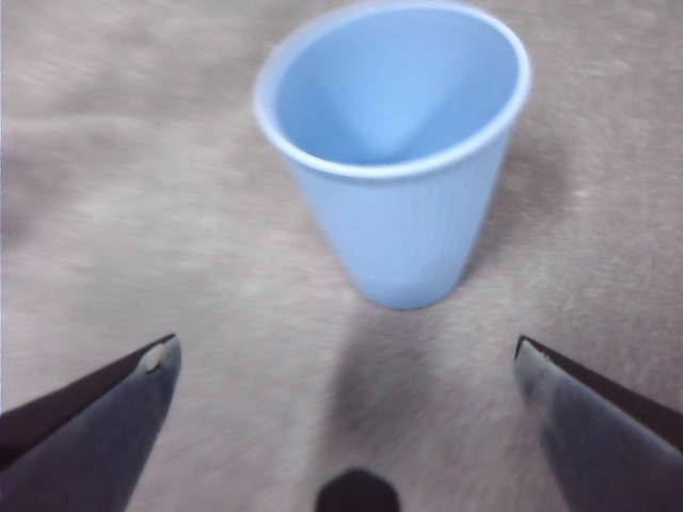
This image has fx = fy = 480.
> Could you work out how far sideways the hand must move to line up with the cup at (387,104)? Reply in plain English.
Lining my fingers up with the cup at (387,104) takes a sideways move of 1.6cm right.
> Tell me the distance between the camera and the cup at (387,104). Reply in plain English.
From the look of it, the cup at (387,104) is 19.4cm from the camera.
